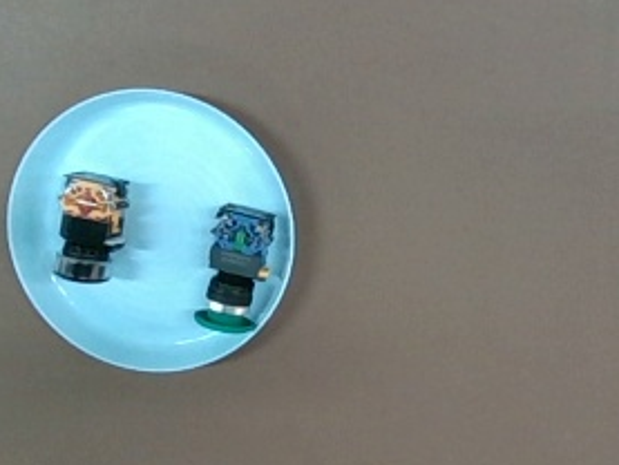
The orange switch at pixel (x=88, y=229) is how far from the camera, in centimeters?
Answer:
57.1 centimeters
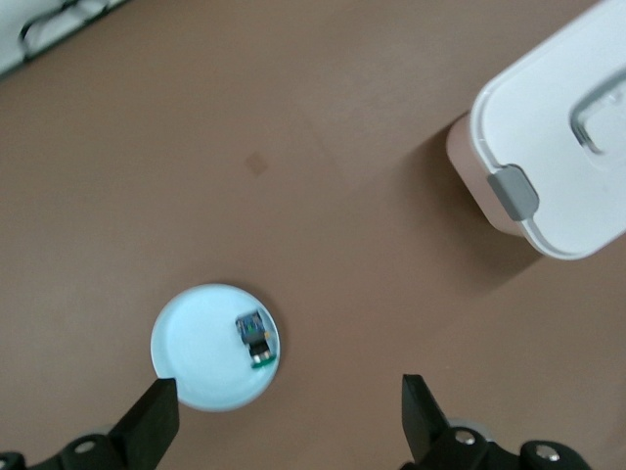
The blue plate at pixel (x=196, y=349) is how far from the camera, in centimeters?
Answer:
57.1 centimeters
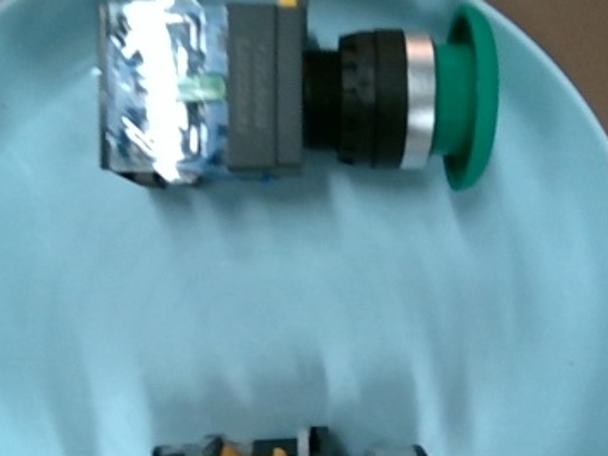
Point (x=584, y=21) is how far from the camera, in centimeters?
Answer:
16.9 centimeters
